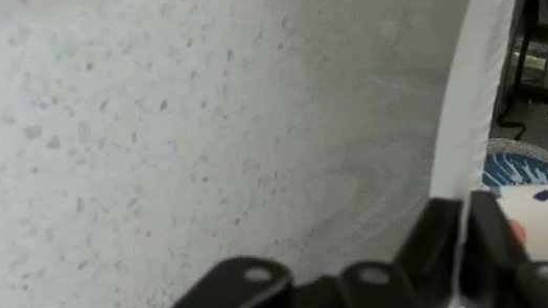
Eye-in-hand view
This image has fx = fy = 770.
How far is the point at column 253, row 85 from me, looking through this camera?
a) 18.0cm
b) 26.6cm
b)

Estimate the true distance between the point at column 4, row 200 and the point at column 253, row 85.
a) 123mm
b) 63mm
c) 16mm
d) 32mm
a)

